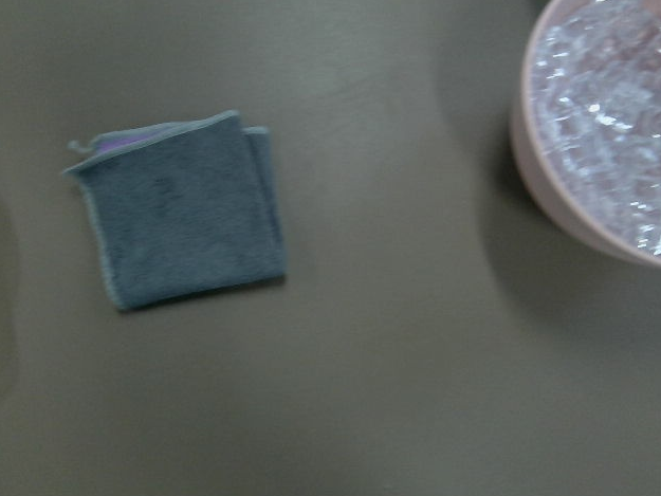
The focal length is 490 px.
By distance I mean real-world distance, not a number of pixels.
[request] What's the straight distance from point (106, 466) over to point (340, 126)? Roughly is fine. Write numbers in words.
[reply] Twenty-nine centimetres
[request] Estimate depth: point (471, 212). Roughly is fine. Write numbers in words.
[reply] Thirty-six centimetres
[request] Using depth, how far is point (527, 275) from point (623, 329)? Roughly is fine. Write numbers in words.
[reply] Eight centimetres
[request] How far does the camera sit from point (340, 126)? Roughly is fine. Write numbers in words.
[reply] Thirty-seven centimetres
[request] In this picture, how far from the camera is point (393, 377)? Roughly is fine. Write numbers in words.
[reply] Thirty-five centimetres
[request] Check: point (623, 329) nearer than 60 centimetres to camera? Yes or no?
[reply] Yes
